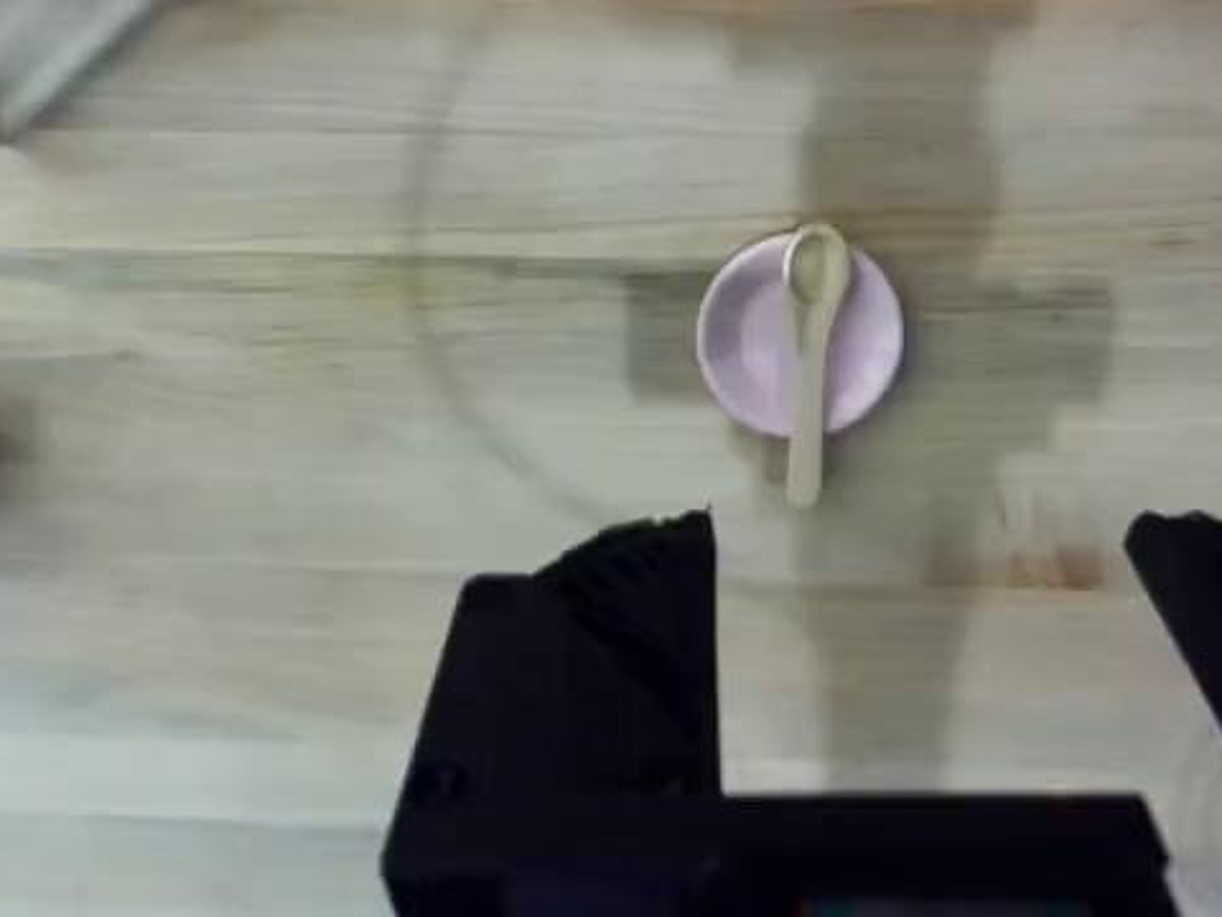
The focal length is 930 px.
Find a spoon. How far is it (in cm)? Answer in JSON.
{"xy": [818, 253], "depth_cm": 34.1}
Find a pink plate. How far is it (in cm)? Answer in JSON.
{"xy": [747, 347], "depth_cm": 36.5}
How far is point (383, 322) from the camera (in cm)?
37.2
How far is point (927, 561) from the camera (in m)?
0.396
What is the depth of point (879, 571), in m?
0.399
